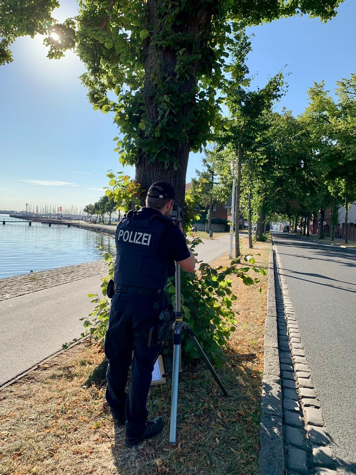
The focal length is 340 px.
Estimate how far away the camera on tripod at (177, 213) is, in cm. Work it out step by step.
Opposite edges: (176, 206), (176, 222)
True span: about 14.4 cm
Span in the image = 222 - 206 = 16 px
Distance from the camera = focal length * true span / span in the image = 340 * 14.4 / 16 = 306.0 cm
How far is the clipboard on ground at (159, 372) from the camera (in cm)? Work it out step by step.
Opposite edges: (160, 354), (159, 385)
True span: about 32.3 cm
Span in the image = sqrt((160 - 159)^2 + (385 - 354)^2) = 31 px
Distance from the camera = focal length * true span / span in the image = 340 * 32.3 / 31 = 354.3 cm
